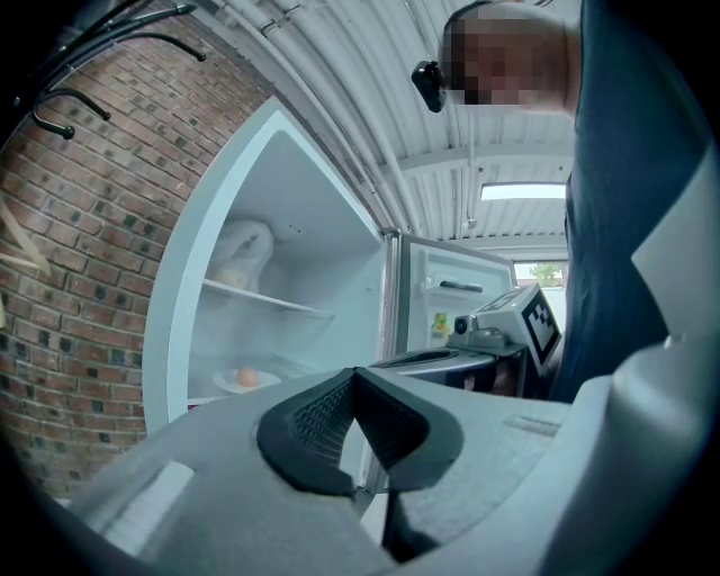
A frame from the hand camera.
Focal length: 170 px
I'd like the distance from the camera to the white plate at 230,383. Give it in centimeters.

Approx. 30.1 centimeters

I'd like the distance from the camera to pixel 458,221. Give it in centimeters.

Approx. 237.5 centimeters

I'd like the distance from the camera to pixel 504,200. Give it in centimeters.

Approx. 176.2 centimeters

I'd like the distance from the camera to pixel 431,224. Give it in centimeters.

Approx. 262.0 centimeters

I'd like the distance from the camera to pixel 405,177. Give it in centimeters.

Approx. 159.6 centimeters

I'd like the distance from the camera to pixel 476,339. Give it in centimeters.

Approx. 15.3 centimeters

